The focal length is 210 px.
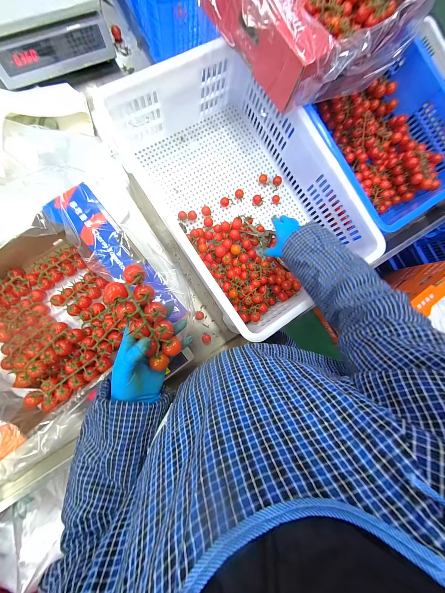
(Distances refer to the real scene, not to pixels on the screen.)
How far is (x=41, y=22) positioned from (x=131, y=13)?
29.6 cm

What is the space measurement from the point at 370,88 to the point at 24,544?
70.98 inches

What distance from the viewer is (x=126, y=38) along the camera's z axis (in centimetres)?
63.7

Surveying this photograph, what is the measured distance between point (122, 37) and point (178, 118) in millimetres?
316

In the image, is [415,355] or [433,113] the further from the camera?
[433,113]

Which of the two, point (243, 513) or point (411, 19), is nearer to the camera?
point (243, 513)

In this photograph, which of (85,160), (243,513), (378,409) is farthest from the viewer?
(85,160)

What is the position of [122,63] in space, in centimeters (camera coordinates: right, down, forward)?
(-29.3, -68.2, 62.8)

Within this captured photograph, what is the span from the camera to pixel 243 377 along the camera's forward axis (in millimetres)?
253

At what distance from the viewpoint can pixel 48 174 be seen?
1.738ft

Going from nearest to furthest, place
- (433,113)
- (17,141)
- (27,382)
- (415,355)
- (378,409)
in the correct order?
(378,409), (415,355), (27,382), (17,141), (433,113)

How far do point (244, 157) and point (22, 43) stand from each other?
582mm

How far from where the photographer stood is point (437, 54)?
105.3 cm

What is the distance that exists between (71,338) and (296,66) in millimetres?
652

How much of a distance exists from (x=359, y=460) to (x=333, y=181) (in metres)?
0.56

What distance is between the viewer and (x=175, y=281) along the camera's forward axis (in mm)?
598

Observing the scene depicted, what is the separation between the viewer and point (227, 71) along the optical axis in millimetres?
558

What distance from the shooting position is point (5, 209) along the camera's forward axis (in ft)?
1.75

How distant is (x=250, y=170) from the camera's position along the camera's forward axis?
64.4 centimetres

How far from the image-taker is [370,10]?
1.485 feet

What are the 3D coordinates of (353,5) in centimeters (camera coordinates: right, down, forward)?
(27.5, -61.1, 45.1)

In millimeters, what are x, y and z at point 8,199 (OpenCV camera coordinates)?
(-526, -238, 529)

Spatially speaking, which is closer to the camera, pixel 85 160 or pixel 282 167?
pixel 85 160
